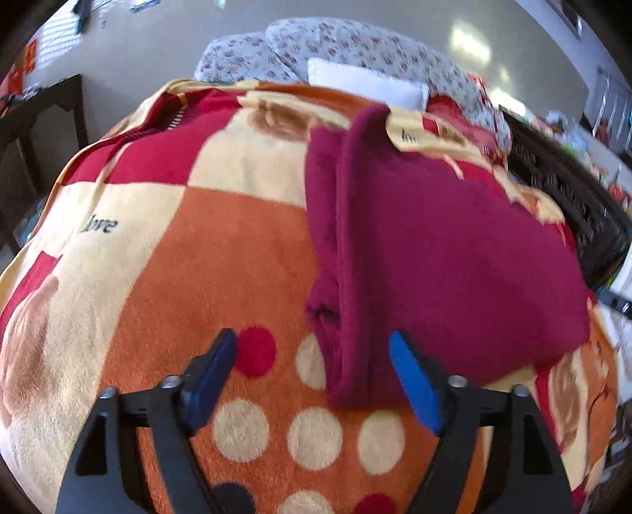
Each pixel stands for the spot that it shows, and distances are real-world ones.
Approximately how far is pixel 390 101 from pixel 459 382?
77.6 centimetres

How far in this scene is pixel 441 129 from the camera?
40.8cm

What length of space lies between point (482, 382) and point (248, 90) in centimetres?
50.5

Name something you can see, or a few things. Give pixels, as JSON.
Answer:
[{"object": "dark magenta garment", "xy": [434, 245]}]

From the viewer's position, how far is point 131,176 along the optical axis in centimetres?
18.3

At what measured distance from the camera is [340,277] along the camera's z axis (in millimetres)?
143

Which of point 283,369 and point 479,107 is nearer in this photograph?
point 283,369

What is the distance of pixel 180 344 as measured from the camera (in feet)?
0.404

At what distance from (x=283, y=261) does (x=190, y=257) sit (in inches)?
2.69

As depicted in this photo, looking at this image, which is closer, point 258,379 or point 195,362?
point 195,362

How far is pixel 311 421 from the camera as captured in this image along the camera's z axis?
11.9 centimetres

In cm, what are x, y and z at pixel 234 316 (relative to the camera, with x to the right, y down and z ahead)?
(-5.1, 3.2, 14.5)

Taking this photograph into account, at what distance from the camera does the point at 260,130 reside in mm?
249

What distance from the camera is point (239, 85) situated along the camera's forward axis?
0.358 metres

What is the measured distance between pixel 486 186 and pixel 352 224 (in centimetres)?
35.0

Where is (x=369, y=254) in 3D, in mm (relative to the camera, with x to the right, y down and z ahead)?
(34, -7, 149)

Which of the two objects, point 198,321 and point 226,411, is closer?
point 226,411

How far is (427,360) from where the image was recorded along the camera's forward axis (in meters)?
0.082
